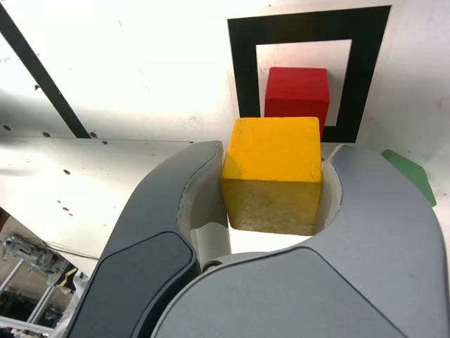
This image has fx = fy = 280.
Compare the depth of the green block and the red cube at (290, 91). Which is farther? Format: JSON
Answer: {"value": "green block"}
